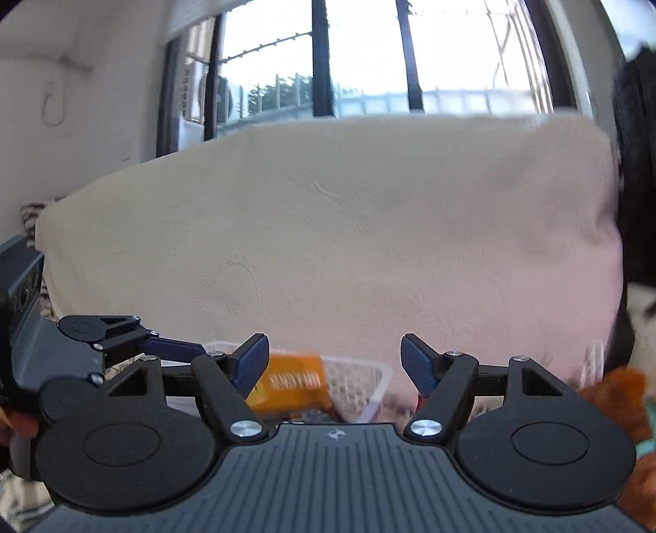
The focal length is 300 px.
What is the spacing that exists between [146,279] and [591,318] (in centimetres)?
86.3

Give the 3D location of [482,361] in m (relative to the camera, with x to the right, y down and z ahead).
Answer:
(0.202, 0.135, 0.378)

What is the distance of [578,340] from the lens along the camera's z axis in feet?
1.08

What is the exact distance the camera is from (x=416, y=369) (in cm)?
11.6

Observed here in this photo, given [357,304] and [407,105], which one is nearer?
[357,304]

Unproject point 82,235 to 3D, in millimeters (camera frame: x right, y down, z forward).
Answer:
(-830, -95, 743)

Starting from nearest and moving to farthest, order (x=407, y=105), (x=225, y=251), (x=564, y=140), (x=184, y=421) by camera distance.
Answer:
(x=184, y=421)
(x=564, y=140)
(x=225, y=251)
(x=407, y=105)

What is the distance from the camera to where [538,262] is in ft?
1.19

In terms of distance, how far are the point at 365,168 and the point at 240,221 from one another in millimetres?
246

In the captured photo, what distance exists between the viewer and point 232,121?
1.52m

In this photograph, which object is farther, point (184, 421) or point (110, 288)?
point (110, 288)

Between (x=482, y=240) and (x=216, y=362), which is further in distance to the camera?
(x=482, y=240)

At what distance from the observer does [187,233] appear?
58.4cm

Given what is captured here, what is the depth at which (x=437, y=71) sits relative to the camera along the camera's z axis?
1154mm

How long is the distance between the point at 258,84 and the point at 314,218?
1.40 m

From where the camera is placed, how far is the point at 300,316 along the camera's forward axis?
1.567 ft

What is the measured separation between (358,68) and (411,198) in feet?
2.56

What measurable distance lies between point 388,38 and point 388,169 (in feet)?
2.55

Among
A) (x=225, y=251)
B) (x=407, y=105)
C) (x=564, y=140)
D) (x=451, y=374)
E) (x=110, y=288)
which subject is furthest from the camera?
(x=407, y=105)

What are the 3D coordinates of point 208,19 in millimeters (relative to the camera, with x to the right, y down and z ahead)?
(-616, -1179, 1023)

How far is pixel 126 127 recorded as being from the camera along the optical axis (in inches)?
43.07

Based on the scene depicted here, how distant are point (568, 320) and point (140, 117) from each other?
1635 mm

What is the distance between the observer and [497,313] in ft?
1.24
